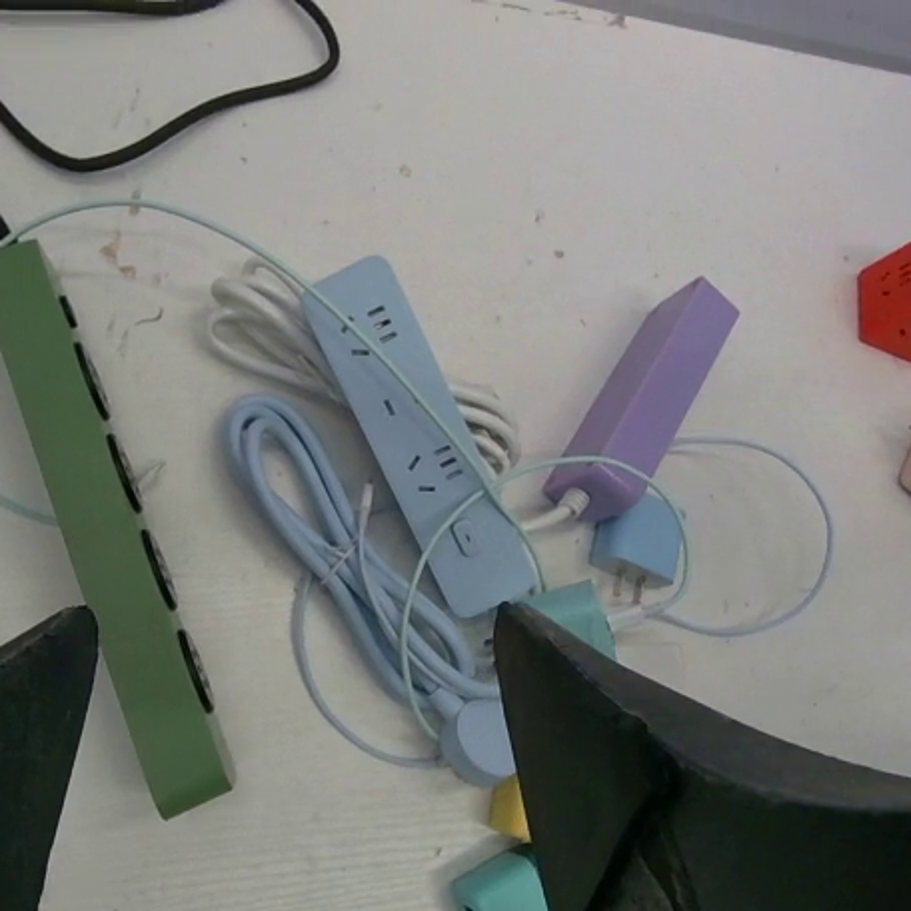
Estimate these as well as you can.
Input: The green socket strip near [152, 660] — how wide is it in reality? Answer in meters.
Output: Approx. 0.032 m
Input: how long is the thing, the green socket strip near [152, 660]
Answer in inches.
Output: Approx. 9.6 in
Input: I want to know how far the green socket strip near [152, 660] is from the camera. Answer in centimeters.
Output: Approx. 29.7 cm
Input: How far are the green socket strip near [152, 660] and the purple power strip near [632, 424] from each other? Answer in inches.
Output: Approx. 10.4 in
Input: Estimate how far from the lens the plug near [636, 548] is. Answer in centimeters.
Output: Approx. 40.8 cm
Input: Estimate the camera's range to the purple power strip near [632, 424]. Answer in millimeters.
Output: Approx. 400 mm
